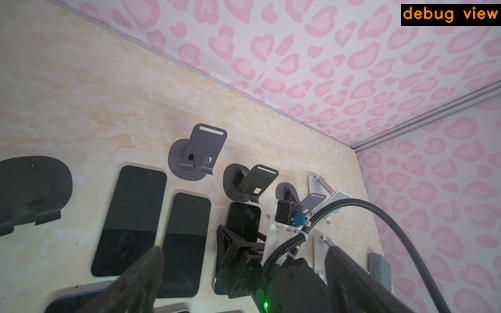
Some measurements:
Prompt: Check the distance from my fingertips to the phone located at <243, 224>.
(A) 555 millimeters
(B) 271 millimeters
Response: (B) 271 millimeters

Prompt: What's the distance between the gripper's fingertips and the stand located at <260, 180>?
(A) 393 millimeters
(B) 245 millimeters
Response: (B) 245 millimeters

